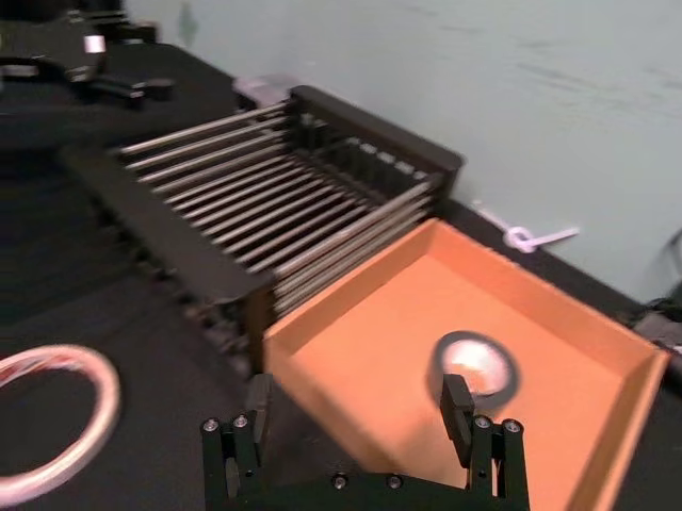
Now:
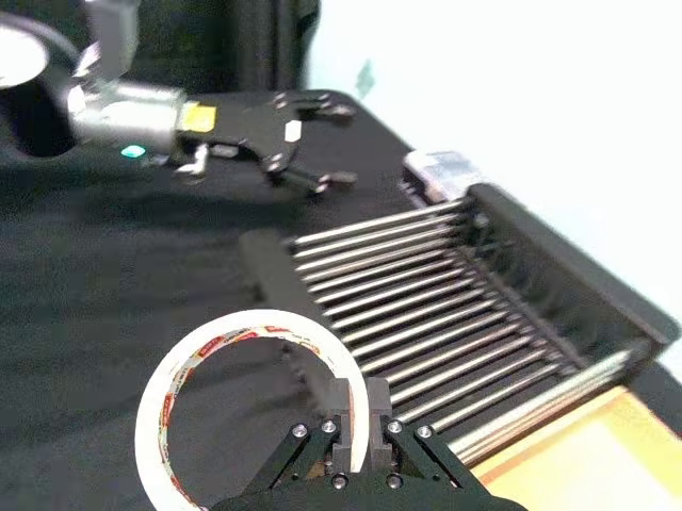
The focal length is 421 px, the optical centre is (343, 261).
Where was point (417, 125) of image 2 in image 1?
[245, 60]
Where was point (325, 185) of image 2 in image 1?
[140, 92]
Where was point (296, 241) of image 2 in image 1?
[124, 149]
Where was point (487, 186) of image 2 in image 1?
[308, 87]
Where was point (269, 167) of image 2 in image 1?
[74, 79]
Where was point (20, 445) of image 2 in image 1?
out of view
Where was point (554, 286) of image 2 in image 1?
[374, 158]
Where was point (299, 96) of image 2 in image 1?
[96, 13]
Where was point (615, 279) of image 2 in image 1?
[414, 136]
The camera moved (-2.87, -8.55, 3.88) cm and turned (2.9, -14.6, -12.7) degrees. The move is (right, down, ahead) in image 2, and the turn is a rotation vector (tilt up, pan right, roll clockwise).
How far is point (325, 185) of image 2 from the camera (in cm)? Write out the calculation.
Same point in image 1: (140, 92)
Lens distortion: small
Without the rotation = (140, 92) rotated by (-2.9, 14.6, 12.7) degrees = (297, 102)
Shift in y = 102 - 185 = -83 px
Pixels from centre = 102 - 261 = -159 px
Depth = (focal length × move down - pixels from centre × move ahead) / shift = (421 × (-8.55) - (-159) × 3.88) / (-83) = (-3599.55 - (-616.92)) / (-83) = -2982.63 / (-83) = 35.9 cm
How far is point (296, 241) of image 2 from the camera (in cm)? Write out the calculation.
Same point in image 1: (124, 149)
Lens distortion: small
Without the rotation = (124, 149) rotated by (-2.9, 14.6, 12.7) degrees = (272, 150)
Shift in y = 150 - 241 = -91 px
Pixels from centre = 150 - 261 = -111 px
Depth = (focal length × move down - pixels from centre × move ahead) / shift = (421 × (-8.55) - (-111) × 3.88) / (-91) = (-3599.55 - (-430.68)) / (-91) = -3168.87 / (-91) = 34.8 cm
